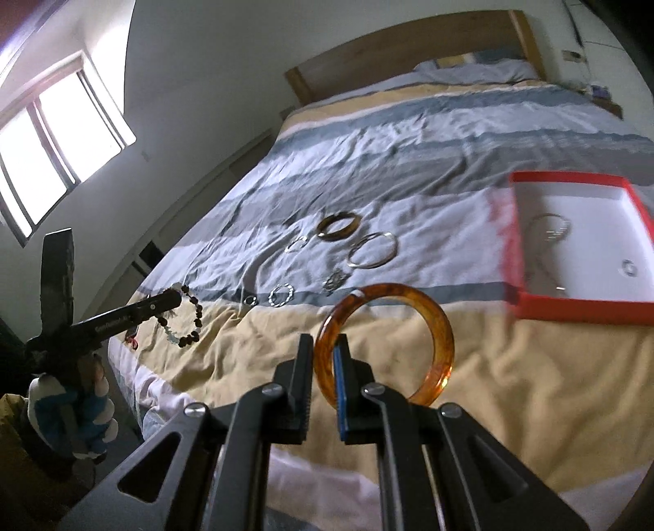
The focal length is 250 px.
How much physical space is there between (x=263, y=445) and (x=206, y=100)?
210.3cm

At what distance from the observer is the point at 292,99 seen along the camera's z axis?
5.508ft

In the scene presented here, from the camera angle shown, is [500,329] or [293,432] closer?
[293,432]

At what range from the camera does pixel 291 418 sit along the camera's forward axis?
0.069 metres

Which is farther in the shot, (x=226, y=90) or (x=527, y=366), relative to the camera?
(x=226, y=90)

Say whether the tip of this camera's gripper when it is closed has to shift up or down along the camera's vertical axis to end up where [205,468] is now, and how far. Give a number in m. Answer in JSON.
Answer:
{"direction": "down", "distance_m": 0.019}

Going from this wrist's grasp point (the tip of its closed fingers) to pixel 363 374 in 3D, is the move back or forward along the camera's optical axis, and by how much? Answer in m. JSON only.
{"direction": "back", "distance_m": 0.040}

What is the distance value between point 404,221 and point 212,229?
61.5 cm

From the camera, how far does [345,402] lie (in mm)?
74

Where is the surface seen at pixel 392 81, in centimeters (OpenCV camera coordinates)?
(40.2, -112.4, 109.4)

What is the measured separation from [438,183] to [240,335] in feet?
1.267

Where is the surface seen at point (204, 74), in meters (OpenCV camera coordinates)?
(-0.935, -1.569, 1.329)

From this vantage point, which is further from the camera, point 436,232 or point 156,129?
point 156,129

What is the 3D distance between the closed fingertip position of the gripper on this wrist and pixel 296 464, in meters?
0.135

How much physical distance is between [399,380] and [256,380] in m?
0.149

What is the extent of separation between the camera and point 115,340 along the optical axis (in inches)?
22.70

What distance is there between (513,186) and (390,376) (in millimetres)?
281

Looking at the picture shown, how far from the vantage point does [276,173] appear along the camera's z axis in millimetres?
856

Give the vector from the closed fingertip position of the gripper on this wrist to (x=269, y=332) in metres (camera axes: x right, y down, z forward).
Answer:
(-0.069, 0.036, 0.177)

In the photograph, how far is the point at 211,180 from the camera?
1.553m

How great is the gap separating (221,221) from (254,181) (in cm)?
27.5

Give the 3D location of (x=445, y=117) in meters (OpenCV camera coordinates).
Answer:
(0.386, -0.498, 0.610)

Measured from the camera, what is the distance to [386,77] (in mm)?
1248

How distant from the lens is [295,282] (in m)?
0.360

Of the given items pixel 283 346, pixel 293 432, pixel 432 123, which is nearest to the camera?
pixel 293 432

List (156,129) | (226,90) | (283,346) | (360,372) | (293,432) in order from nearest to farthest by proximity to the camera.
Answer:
1. (293,432)
2. (360,372)
3. (283,346)
4. (156,129)
5. (226,90)

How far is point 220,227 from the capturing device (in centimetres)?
69.5
